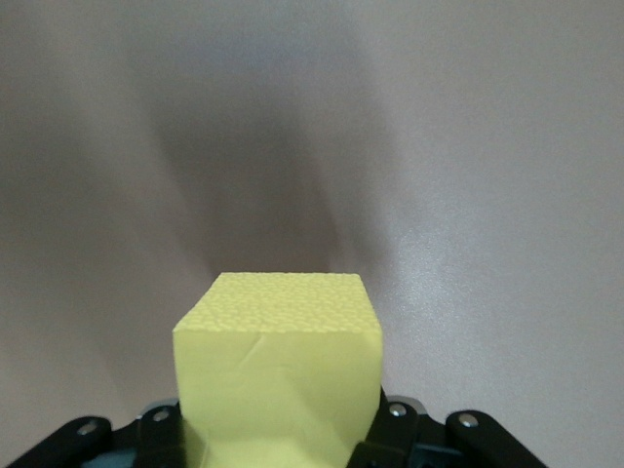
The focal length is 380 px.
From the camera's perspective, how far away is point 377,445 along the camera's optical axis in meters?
0.09

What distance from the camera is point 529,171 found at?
0.657ft

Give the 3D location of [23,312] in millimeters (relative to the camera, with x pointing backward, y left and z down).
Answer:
(-239, 186, 49)

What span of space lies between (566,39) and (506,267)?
0.397 ft

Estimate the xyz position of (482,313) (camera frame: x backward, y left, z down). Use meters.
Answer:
(-0.214, -0.095, 0.044)

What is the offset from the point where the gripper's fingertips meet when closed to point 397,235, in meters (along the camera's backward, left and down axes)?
(-0.048, -0.057, -0.060)

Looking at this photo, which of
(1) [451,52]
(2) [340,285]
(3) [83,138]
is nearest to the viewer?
(2) [340,285]

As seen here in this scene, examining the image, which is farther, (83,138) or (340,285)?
(83,138)

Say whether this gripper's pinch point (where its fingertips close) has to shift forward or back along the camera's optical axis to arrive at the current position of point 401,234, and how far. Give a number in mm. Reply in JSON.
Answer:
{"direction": "forward", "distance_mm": 48}

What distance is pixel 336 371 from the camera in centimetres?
10.8

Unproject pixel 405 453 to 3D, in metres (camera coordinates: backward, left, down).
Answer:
(-0.089, -0.022, 0.052)

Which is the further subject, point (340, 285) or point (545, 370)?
point (545, 370)

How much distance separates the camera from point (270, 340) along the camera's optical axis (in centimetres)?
10.6

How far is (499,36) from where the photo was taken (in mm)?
193

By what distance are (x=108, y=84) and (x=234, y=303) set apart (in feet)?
0.55

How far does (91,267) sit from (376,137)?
0.19 meters

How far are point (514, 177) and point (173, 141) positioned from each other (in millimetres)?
191

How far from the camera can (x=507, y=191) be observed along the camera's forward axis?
0.20 m

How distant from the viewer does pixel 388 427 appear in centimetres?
10.5

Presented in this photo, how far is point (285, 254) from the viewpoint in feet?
0.72

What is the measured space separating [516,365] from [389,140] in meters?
0.15

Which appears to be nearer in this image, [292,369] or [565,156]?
[292,369]

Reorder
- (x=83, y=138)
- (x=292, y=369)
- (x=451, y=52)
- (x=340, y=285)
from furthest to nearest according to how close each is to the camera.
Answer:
(x=83, y=138)
(x=451, y=52)
(x=340, y=285)
(x=292, y=369)

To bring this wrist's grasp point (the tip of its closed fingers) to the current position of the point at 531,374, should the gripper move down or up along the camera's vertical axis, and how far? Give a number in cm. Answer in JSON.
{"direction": "down", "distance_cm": 2.1}

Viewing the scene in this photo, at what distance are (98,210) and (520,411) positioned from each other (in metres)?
0.28

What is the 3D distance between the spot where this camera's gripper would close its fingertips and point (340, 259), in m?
0.07

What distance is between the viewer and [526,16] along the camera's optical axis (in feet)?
0.62
